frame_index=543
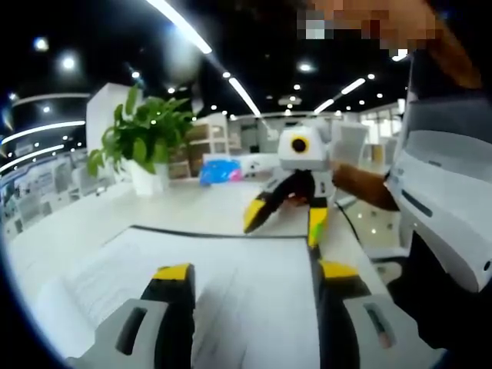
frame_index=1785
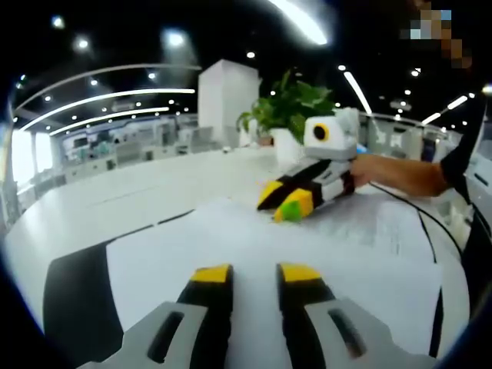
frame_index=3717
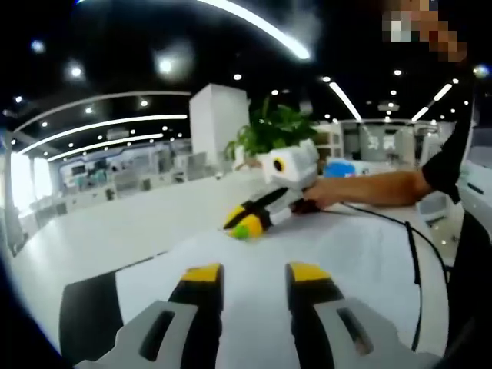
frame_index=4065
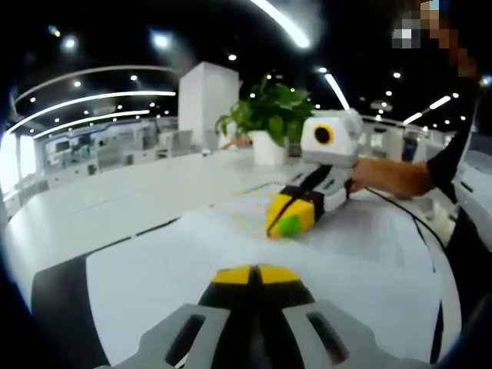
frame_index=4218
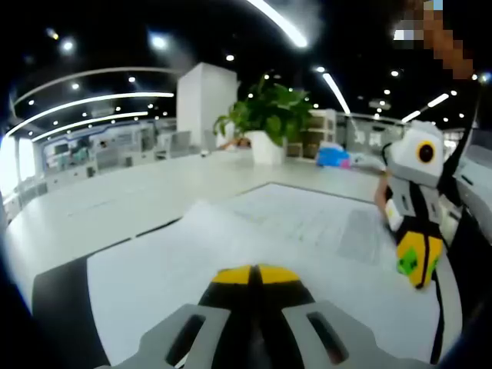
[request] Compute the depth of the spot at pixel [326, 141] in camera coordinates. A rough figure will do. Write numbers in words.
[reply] Sixty-five centimetres.
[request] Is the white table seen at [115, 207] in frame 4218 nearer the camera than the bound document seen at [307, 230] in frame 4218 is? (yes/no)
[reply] No.
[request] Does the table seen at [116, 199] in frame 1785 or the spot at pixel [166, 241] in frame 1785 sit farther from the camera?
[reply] The table seen at [116, 199] in frame 1785.
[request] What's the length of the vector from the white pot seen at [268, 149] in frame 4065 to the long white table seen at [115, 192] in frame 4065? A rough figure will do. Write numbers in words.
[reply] Fifty-four centimetres.
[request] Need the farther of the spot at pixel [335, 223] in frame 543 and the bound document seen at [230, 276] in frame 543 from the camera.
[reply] The spot at pixel [335, 223] in frame 543.
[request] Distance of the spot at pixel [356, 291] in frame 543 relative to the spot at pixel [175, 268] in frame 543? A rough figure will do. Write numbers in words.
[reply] Twelve centimetres.
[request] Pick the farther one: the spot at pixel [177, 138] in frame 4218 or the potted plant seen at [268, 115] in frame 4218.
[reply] The spot at pixel [177, 138] in frame 4218.
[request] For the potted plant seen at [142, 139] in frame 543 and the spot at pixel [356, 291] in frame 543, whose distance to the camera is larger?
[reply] The potted plant seen at [142, 139] in frame 543.
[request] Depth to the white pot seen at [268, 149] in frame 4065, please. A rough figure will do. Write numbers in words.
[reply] Sixty-two centimetres.
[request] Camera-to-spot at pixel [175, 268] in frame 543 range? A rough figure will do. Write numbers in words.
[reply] Ten centimetres.
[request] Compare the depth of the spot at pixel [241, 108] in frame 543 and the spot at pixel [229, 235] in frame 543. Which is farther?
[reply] The spot at pixel [241, 108] in frame 543.
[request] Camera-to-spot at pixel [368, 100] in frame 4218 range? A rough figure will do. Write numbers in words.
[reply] Three hundred sixty-four centimetres.
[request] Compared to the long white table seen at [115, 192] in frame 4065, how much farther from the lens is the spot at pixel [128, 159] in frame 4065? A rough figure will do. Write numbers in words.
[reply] One hundred sixty-five centimetres.
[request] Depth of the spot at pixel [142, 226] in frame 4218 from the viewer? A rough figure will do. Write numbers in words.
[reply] Nineteen centimetres.
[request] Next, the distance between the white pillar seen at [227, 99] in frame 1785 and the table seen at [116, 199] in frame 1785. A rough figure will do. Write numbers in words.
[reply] Three hundred seventeen centimetres.
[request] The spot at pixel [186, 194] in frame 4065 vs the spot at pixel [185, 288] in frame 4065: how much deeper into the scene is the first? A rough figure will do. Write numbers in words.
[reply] Twenty centimetres.
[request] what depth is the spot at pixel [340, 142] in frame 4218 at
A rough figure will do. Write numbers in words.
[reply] Four hundred eighty-four centimetres.
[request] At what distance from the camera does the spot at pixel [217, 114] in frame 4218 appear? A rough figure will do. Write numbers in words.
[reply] Three hundred fourteen centimetres.
